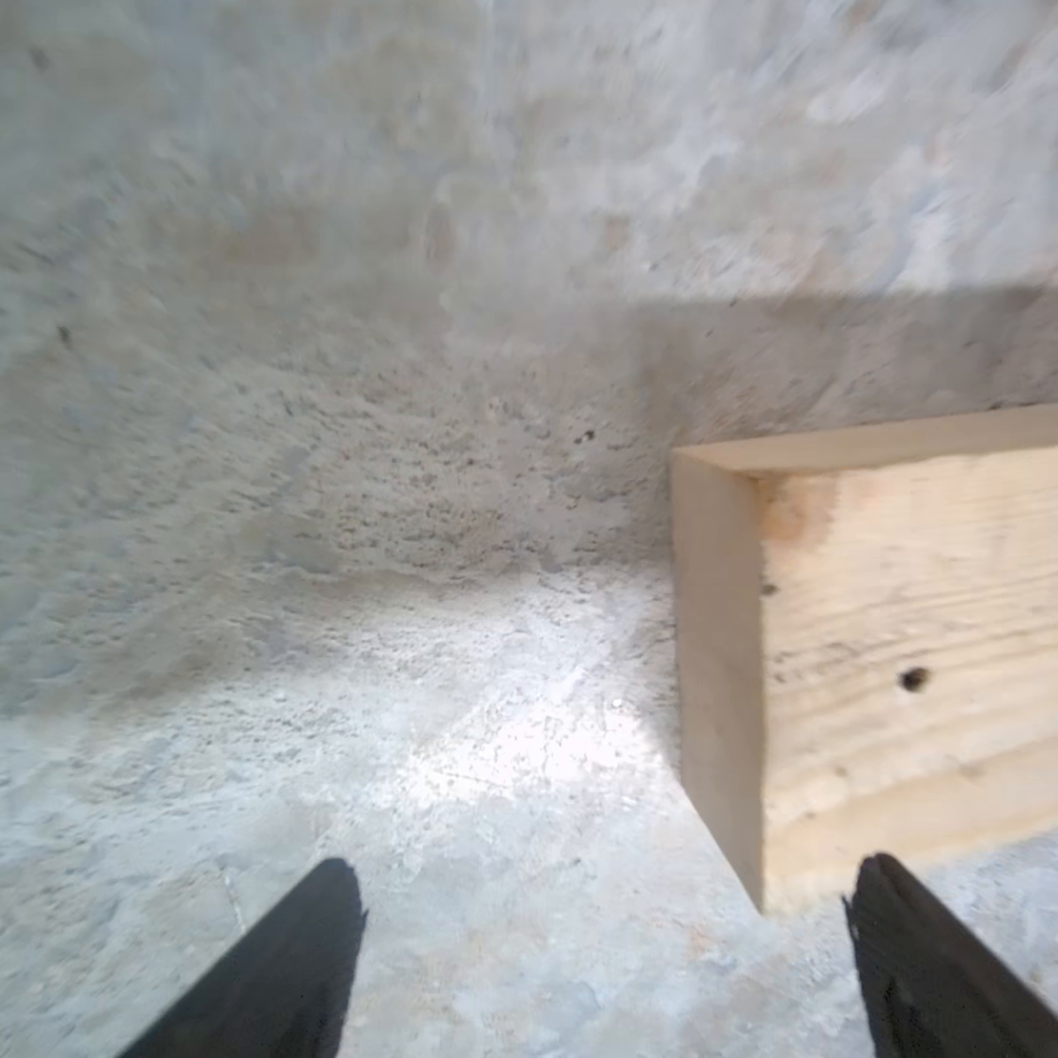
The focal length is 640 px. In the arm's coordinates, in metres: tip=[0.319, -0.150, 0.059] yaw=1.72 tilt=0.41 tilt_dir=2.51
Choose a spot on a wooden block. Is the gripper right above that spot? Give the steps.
Wooden block: at (925, 575)
Going straight down, the gripper lands at: (549, 725)
Offset right in the picture ~ 0.057 m
Offset up in the picture ~ 0.038 m
Picture right, in the arm's axes = (cos(yaw), sin(yaw)) = (cos(1.72), sin(1.72)) = (-0.149, 0.989)
Picture up, in the arm's axes = (-sin(yaw), cos(yaw)) = (-0.989, -0.149)
Move = offset right * picture right + offset up * picture up = 0.057 * (-0.149, 0.989) + 0.038 * (-0.989, -0.149) = (-0.046, 0.051) m
Target = tip + move = (0.319, -0.150) + (-0.046, 0.051) = (0.273, -0.099) m
Length of the move = sqrt((-0.046)**2 + 0.051**2) = 0.069 m
Lined up (within 0.02 m)? 0.069 >= 0.02, so no
